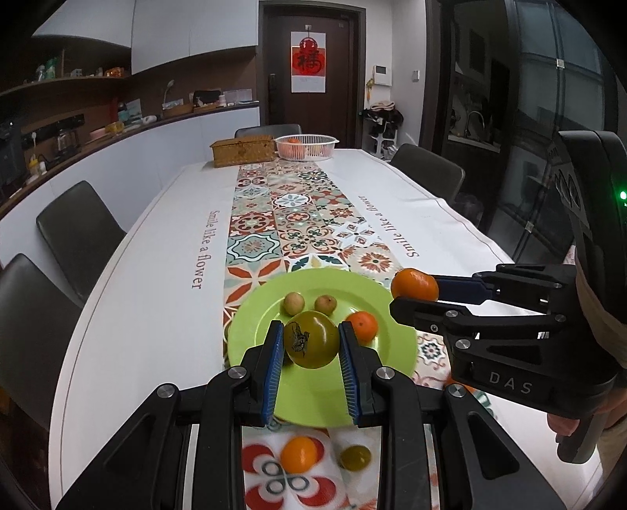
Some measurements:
Prompt: How much jaw opening does the green tomato require?
Response: 1.0 in

Prompt: Which object has the greater depth, the orange mandarin or the green plate?
Response: the orange mandarin

Prompt: I need to know which of the small green fruit and the wicker box is farther from the camera.
Response: the wicker box

